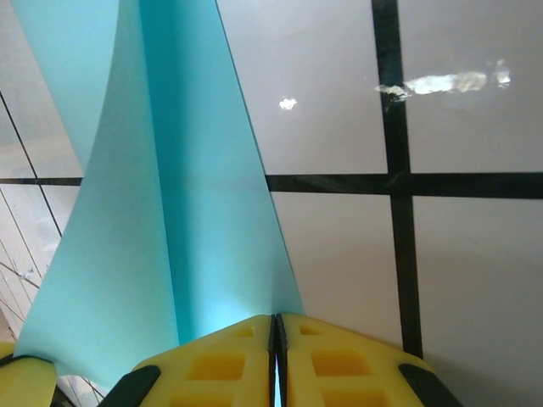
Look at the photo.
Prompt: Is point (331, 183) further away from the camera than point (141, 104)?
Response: no

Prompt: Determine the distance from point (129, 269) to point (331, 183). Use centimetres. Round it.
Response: 8 centimetres

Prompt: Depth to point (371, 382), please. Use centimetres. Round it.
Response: 6 centimetres

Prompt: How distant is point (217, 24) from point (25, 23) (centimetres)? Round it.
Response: 10 centimetres

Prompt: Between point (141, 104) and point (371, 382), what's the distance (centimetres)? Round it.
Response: 8 centimetres

